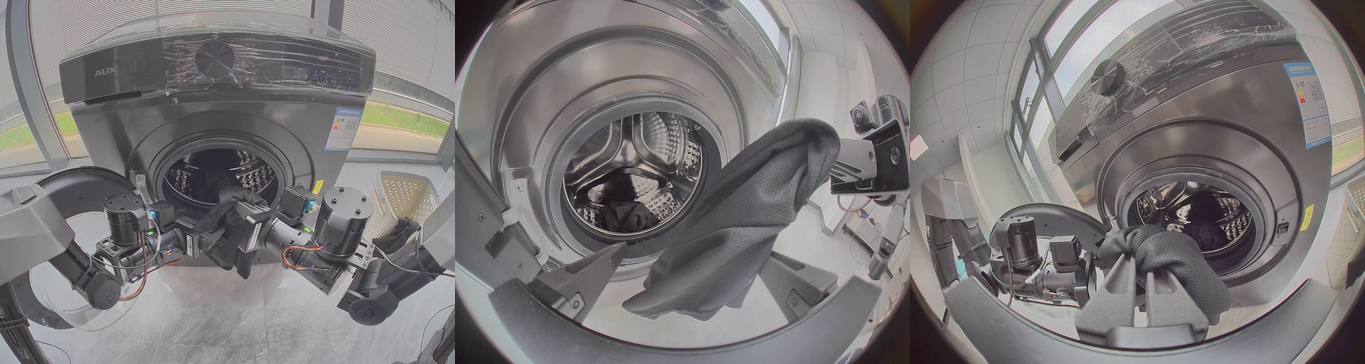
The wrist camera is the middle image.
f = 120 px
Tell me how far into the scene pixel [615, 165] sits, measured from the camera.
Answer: Approximately 402 mm
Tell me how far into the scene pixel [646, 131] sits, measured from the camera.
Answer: Approximately 418 mm
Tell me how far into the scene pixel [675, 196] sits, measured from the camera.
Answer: Approximately 538 mm
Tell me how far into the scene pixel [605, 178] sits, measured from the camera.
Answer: Approximately 411 mm
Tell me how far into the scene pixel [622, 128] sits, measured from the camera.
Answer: Approximately 356 mm
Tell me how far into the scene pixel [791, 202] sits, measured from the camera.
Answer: Approximately 50 mm
